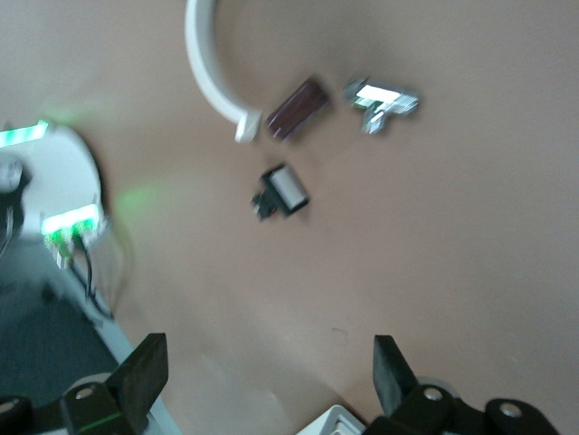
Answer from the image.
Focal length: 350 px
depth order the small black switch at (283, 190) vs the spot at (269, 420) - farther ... The spot at (269, 420).
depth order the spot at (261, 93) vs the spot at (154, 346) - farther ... The spot at (261, 93).
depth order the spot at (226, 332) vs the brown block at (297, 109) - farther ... The spot at (226, 332).
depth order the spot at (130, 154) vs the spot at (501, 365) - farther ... The spot at (130, 154).
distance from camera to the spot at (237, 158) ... 400 mm.
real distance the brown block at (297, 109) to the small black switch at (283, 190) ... 81 mm.
